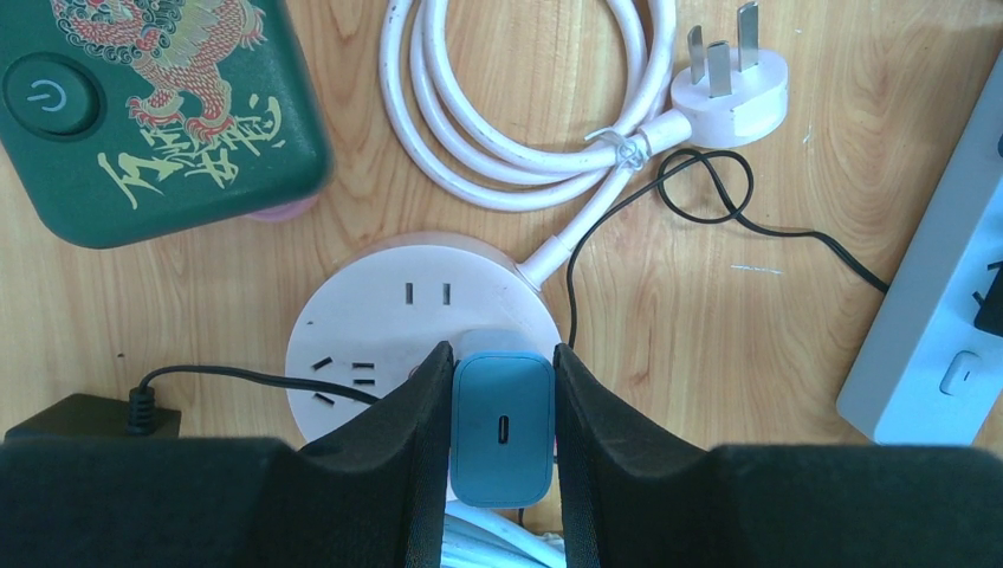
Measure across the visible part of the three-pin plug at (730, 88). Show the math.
Physical size ≈ 3.4 cm
Opposite edges: (710, 44), (755, 140)
Apparent size = √((755 - 710)² + (140 - 44)²) = 106 px
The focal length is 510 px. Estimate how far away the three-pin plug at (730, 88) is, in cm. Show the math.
Distance from the camera = focal length · physical size / apparent size = 510 · 3.4 / 106 = 16.4 cm
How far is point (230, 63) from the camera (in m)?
0.100
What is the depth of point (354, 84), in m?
0.182
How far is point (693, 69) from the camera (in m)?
0.170
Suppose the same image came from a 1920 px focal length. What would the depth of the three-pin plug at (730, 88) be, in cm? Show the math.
Distance from the camera = focal length · physical size / apparent size = 1920 · 3.4 / 106 = 61.6 cm
